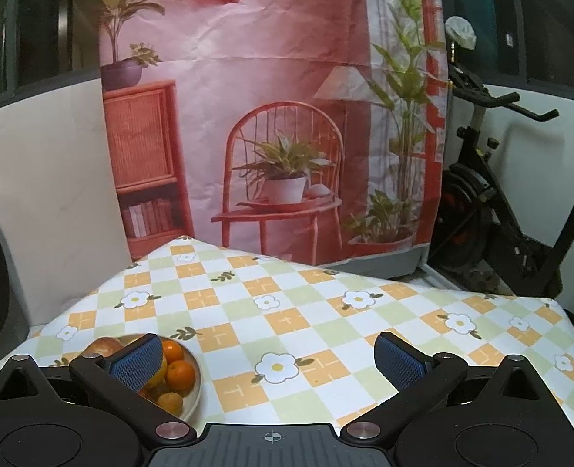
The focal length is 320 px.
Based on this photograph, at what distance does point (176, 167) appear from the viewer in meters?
0.900

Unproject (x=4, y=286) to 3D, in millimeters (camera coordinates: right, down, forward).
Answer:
(-1076, 180, 880)

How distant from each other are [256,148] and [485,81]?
133.7 cm

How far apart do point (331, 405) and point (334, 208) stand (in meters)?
0.882

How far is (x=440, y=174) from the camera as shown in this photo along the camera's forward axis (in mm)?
1278

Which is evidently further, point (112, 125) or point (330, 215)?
point (330, 215)

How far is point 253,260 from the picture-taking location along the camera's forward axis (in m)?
0.675

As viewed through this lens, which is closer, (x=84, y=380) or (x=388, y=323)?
(x=84, y=380)

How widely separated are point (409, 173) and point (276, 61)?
0.674 metres

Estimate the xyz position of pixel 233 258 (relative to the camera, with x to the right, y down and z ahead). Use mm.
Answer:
(-114, 53, 680)

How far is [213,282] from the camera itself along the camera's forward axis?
59.3 centimetres

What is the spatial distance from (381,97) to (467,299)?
812mm

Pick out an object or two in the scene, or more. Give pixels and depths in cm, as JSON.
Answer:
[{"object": "bowl", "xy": [193, 395], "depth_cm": 32.9}, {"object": "table", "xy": [327, 316], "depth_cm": 49.8}]

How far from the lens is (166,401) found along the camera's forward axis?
0.303m

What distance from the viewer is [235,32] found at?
0.816 meters

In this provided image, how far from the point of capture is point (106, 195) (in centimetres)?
110.3

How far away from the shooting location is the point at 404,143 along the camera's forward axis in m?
1.170

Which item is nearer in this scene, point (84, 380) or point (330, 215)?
point (84, 380)
